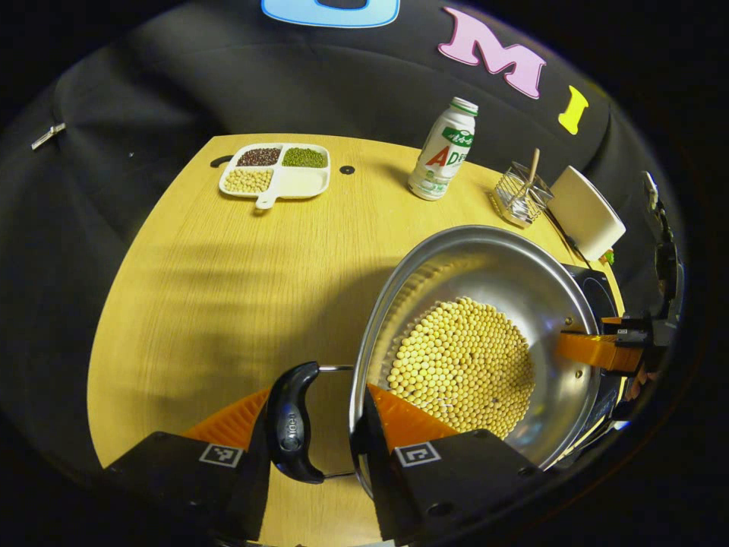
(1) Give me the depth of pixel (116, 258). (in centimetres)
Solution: 38.5 centimetres or so.
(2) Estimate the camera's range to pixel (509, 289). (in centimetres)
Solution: I'd say 23.6 centimetres.
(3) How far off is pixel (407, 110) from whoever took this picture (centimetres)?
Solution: Pixel (407, 110) sits about 45.7 centimetres away.
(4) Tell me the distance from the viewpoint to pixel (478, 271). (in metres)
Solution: Pixel (478, 271) sits about 0.225 metres away.
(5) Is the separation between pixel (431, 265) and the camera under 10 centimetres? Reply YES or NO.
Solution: NO.
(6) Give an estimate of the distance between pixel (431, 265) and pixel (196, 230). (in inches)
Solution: Approximately 10.4 inches.
